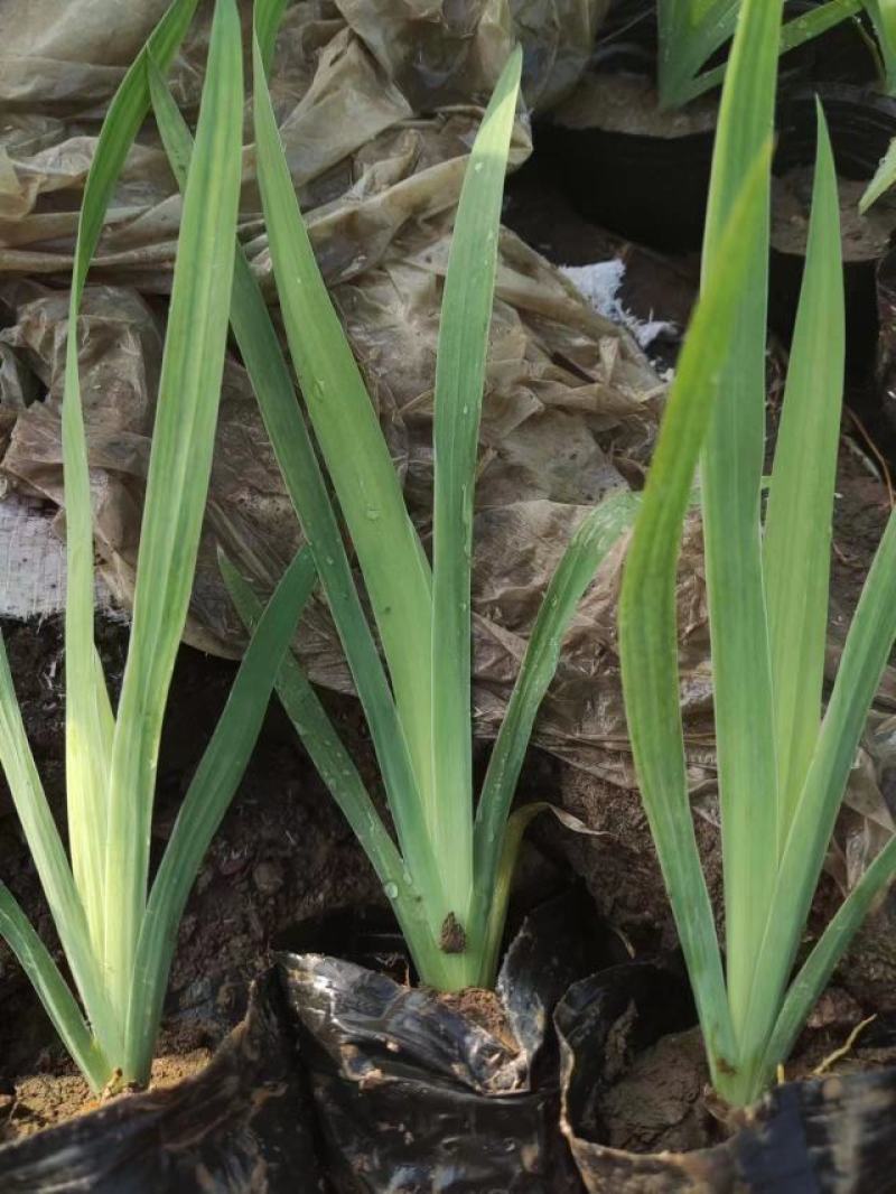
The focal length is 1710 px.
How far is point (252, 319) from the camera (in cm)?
86.7
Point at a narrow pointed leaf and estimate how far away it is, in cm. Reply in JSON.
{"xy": [662, 631], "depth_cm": 69.5}
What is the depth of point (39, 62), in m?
1.041
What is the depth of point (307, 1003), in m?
0.867
